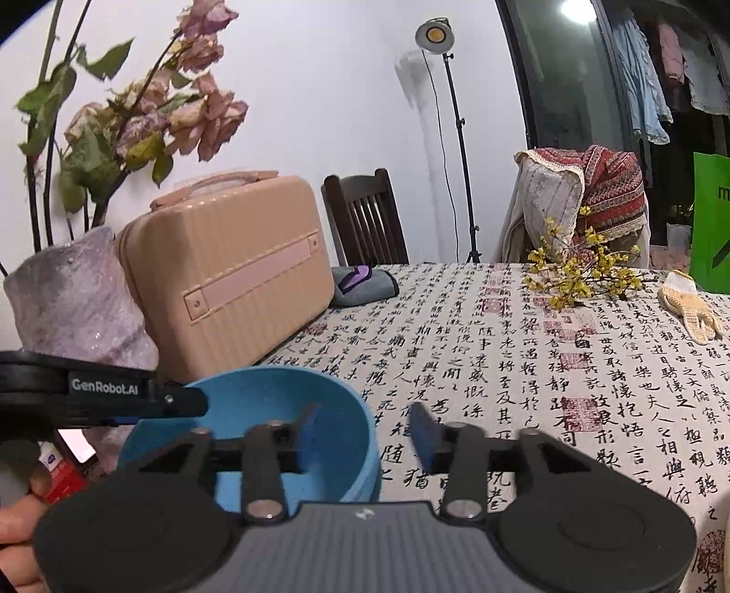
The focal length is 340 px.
(1) What's the distance from my viewpoint to the spot at pixel (546, 392), in millimetres? Roughly is fine. Just the number.
Solution: 310
(2) Find the depth of the spot at pixel (138, 85). Measure in millimetres. Roughly is fine. Just the number.
Solution: 215
(3) So how far away from us is the spot at pixel (504, 360) in this picture, in millimetres? Roughly is fine. Just the number.
Solution: 377
